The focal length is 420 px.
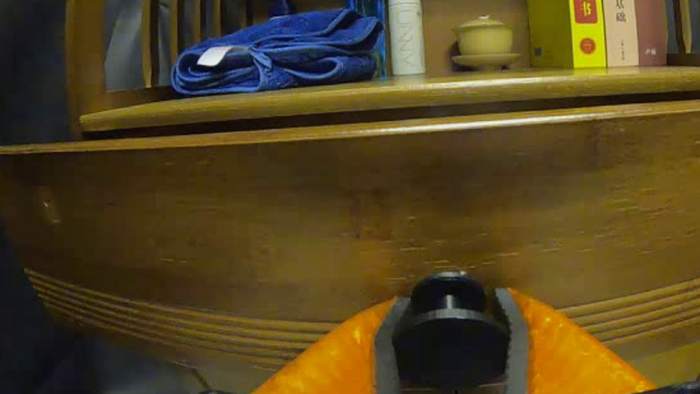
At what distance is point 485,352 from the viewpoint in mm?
120

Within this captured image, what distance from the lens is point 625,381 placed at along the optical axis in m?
0.08

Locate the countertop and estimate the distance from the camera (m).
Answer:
(441,96), 0.218 m

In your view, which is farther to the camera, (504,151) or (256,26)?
(256,26)

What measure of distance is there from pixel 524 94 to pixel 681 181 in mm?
110

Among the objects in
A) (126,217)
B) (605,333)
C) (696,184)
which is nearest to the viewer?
(696,184)

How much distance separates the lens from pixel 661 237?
13.2 centimetres

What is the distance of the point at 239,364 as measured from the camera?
18.7 centimetres

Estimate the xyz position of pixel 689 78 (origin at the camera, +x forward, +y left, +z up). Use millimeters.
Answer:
(185, -207, 78)

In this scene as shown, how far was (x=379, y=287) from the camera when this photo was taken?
160 millimetres

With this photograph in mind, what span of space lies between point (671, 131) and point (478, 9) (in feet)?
1.56

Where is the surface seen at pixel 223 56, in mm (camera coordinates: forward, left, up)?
(338, 117, 133)

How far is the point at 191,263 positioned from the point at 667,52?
0.48m

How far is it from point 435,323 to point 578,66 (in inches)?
14.54

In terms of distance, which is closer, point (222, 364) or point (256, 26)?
point (222, 364)

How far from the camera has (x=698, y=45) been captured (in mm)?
291

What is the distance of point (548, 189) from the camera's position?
0.13 meters

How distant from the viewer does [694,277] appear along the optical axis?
134 millimetres
